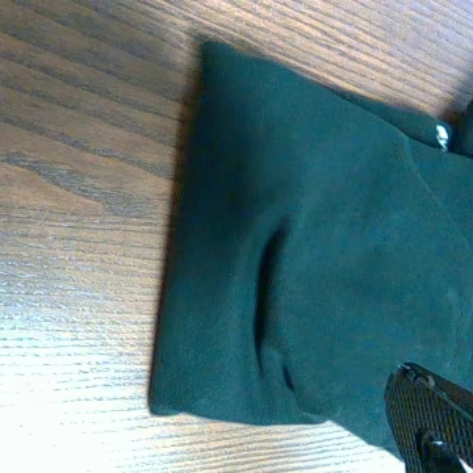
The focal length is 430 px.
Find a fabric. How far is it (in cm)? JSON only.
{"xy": [372, 247], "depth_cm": 23.0}
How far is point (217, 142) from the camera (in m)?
0.202
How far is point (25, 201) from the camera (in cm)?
16.9
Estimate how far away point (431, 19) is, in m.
0.280
